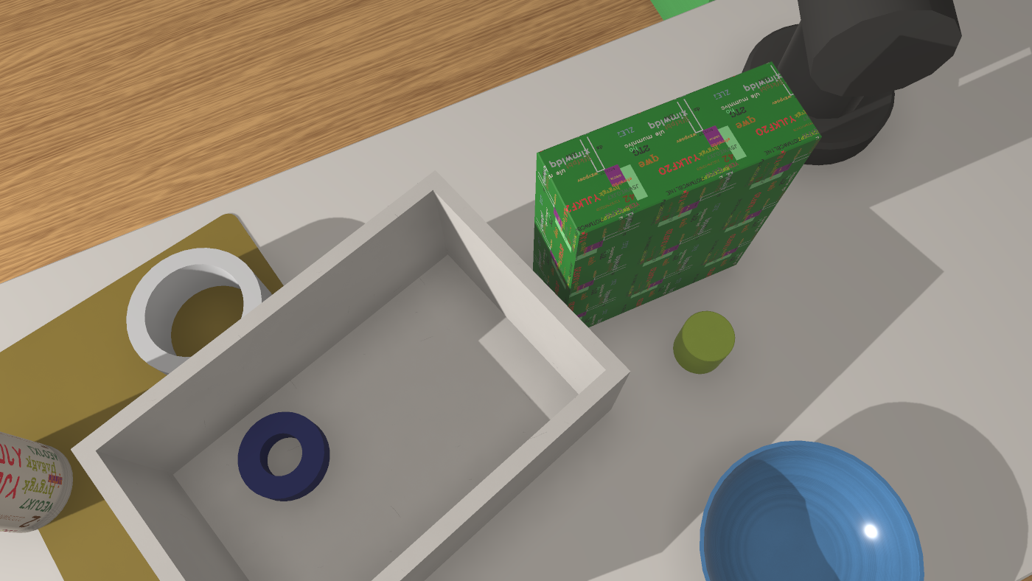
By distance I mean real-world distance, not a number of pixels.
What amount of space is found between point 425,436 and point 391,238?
6.30 inches

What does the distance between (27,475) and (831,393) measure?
23.75 inches

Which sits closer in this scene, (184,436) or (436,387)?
(184,436)

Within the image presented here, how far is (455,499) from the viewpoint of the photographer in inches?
23.47

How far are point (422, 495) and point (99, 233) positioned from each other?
1357 mm

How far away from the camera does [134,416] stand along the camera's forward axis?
502mm

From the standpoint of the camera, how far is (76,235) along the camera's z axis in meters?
1.649

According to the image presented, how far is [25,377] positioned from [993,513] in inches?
30.26

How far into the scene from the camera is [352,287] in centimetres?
58.4

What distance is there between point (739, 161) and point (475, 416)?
0.937 ft

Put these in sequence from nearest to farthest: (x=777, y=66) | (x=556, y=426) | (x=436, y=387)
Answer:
(x=556, y=426) → (x=436, y=387) → (x=777, y=66)

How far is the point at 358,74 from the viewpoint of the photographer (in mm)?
1786

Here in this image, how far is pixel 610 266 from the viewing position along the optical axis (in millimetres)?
527

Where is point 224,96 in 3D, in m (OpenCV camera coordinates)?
(-0.659, -0.438, 1.767)

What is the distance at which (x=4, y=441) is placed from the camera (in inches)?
21.22

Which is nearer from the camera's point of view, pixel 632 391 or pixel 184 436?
pixel 184 436

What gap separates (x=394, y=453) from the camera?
0.609 meters

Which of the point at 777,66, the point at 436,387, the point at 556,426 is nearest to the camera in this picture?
the point at 556,426

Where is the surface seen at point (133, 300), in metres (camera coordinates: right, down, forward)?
(-0.297, 0.008, 0.607)

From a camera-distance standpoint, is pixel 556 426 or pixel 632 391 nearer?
pixel 556 426

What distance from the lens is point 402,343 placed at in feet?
2.099

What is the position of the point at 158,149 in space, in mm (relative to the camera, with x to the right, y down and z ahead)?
(-788, -311, 1721)

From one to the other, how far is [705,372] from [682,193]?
216 millimetres
